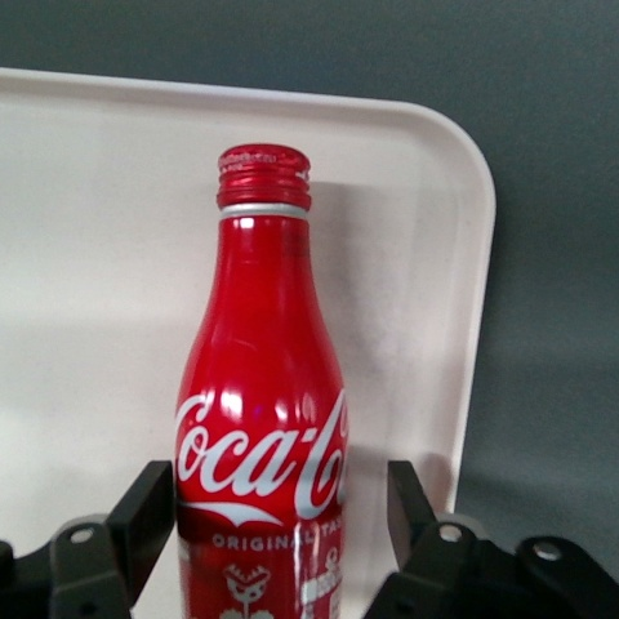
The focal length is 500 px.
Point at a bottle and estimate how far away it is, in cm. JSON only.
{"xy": [263, 412], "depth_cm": 12.5}
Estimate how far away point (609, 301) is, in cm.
17.2
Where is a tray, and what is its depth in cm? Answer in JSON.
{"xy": [54, 216], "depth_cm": 18.9}
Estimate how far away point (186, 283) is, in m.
0.184
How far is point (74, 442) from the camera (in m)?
0.188
